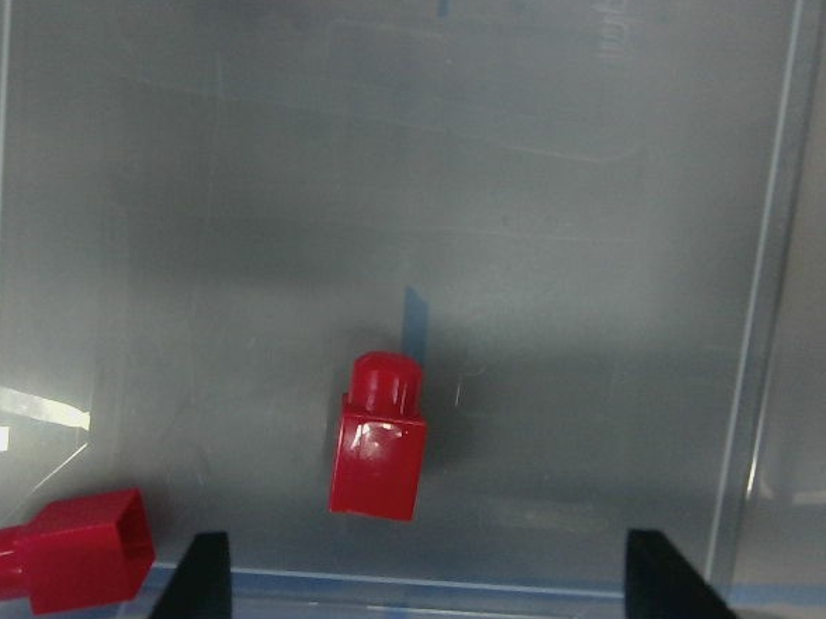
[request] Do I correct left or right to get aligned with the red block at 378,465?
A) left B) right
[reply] A
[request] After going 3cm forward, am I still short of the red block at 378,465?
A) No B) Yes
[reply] B
